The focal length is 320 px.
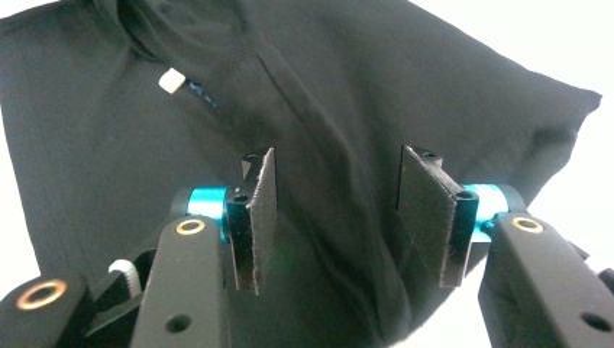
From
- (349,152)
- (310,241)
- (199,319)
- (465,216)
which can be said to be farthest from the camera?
(349,152)

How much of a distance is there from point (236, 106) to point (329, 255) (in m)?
0.094

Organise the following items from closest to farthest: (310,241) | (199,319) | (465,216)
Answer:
(199,319), (465,216), (310,241)

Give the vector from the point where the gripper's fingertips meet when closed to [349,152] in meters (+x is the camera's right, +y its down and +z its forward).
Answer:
(0.012, -0.016, 0.039)

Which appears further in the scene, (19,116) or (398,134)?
(19,116)

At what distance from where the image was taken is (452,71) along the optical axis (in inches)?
6.80

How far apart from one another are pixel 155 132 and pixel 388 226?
13.6cm

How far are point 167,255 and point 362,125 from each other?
0.415 feet

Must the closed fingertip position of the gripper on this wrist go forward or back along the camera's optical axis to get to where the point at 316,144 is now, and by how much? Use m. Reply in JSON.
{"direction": "forward", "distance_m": 0.046}

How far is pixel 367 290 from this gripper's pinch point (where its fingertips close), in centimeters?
3.7

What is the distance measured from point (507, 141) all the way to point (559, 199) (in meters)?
0.033

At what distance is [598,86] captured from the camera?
17.2 cm

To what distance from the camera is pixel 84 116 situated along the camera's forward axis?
0.191 meters

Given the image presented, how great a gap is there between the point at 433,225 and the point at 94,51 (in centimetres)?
25.6

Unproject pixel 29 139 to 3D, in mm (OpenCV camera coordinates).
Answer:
(-166, -20, 187)

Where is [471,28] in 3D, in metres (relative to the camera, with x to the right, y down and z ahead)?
(0.111, -0.098, 0.210)

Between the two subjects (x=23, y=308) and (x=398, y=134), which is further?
(x=398, y=134)

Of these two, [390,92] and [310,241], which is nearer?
[310,241]

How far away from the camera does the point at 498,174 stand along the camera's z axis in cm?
14.1

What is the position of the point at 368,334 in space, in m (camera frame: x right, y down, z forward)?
(0.021, 0.054, 0.105)

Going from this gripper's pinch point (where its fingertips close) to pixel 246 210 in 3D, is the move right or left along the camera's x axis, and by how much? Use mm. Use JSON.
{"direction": "left", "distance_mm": 23}

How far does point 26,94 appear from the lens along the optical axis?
209 mm

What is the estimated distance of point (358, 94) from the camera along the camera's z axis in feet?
0.569

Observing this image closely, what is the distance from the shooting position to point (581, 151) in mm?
147

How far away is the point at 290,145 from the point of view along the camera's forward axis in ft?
0.521

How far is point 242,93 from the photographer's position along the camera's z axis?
0.171m

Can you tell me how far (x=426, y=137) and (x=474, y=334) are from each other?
0.298ft
